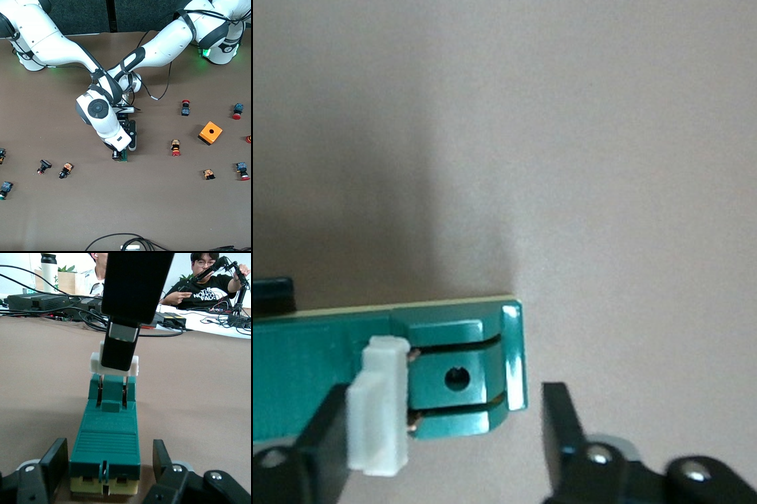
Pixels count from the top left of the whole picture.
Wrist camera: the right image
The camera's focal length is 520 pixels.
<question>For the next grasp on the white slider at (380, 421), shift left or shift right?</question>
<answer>left</answer>
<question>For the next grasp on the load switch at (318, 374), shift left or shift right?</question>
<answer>left</answer>
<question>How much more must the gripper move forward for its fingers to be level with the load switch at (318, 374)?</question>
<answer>~1.1 in</answer>
